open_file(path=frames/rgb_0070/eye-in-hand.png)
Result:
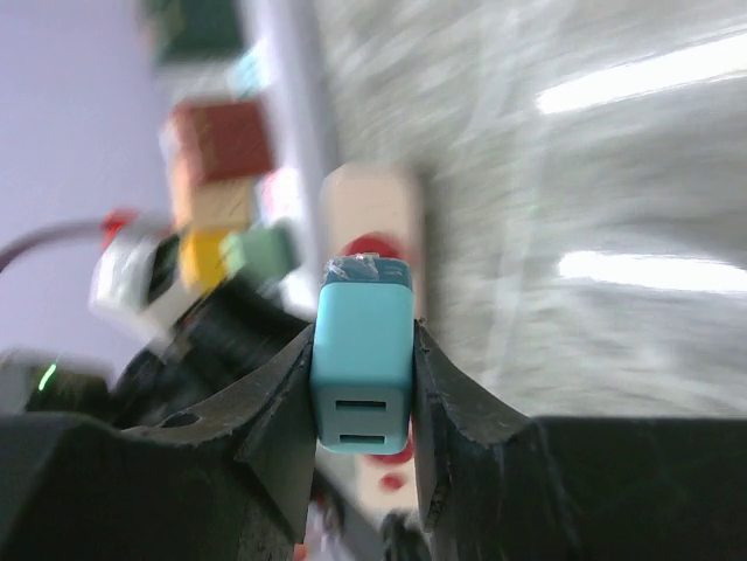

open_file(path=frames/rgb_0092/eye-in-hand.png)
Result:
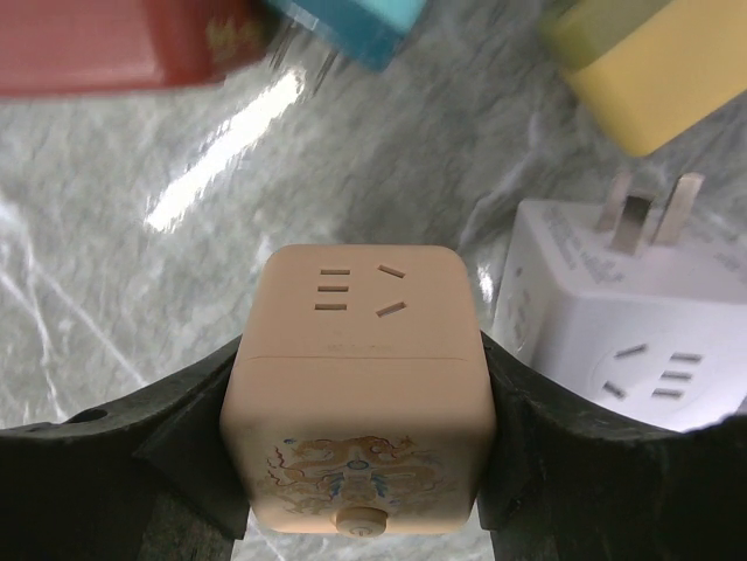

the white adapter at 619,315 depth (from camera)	11 cm
